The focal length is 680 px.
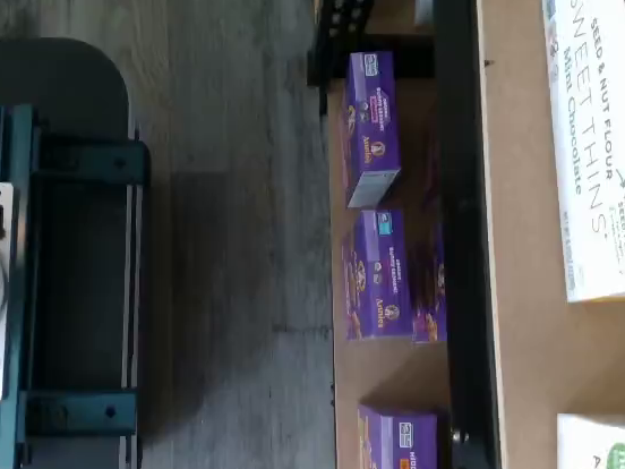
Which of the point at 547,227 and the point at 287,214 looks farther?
the point at 287,214

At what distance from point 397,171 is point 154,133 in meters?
0.436

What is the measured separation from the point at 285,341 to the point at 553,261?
0.724 metres

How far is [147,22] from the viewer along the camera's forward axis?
106.6cm

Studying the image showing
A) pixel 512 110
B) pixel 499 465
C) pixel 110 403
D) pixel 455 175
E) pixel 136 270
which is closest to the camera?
pixel 499 465

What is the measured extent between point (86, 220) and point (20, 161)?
9.1 cm

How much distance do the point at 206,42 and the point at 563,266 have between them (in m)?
0.879

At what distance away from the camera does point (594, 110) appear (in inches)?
10.07

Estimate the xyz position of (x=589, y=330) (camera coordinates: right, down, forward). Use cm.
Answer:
(11.4, 4.0, 28.4)

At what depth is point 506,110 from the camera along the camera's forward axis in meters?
0.299

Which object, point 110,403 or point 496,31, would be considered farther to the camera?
point 110,403

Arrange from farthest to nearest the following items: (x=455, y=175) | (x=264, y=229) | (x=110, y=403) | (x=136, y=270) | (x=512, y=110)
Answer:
(x=264, y=229) > (x=136, y=270) > (x=110, y=403) > (x=455, y=175) > (x=512, y=110)

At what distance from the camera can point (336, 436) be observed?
900 mm

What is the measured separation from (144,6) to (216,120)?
21.5 cm

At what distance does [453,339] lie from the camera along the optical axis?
33.3cm

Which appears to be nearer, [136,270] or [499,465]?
[499,465]

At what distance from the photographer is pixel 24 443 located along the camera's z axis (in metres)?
0.567

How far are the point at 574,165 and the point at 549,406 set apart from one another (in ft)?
0.317

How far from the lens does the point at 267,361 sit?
0.977 m

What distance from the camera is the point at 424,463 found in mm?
699

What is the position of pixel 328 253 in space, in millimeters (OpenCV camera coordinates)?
(25, 28, 1015)

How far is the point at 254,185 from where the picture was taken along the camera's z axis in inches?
40.42

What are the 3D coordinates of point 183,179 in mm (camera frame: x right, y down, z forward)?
(-192, -82, 1021)
